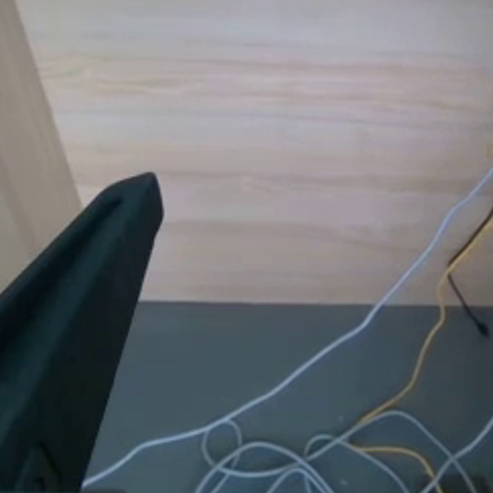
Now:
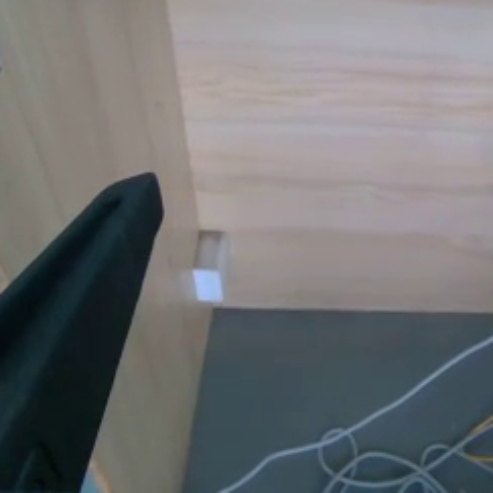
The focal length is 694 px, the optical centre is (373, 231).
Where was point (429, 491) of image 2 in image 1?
[308, 481]
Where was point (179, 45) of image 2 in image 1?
[32, 35]
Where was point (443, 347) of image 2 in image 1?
[340, 339]
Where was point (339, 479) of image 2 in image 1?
[219, 469]
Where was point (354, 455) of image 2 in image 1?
[237, 445]
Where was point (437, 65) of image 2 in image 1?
[293, 54]
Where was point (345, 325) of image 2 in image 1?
[244, 316]
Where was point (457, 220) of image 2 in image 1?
[342, 210]
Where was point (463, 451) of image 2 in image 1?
[347, 441]
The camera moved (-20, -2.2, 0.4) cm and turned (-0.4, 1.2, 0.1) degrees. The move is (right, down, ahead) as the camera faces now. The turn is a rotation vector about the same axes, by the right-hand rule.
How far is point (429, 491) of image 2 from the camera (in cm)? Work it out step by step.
Match in image 1: (308, 481)
Lens distortion: small
Corrected for the turn = (308, 481) rotated by (0.4, -1.2, -0.1) degrees = (294, 476)
Parallax in x = 294 − 429 = -135 px
Pixels from centre = 294 − 373 = -79 px
Depth = (focal length × move right − pixels from centre × move ahead) ÷ parallax = (694 × (-20) − (-79) × 0.4) ÷ (-135) = (-13880 − (-31.6)) ÷ (-135) = -13848.4 ÷ (-135) = 102.6 cm
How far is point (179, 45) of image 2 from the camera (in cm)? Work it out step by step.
Match in image 1: (32, 35)
Lens distortion: small
Corrected for the turn = (32, 35) rotated by (0.4, -1.2, -0.1) degrees = (13, 28)
Parallax in x = 13 − 179 = -166 px
Pixels from centre = 13 − 373 = -360 px
Depth = (focal length × move right − pixels from centre × move ahead) ÷ parallax = (694 × (-20) − (-360) × 0.4) ÷ (-166) = (-13880 − (-144)) ÷ (-166) = -13736 ÷ (-166) = 82.7 cm
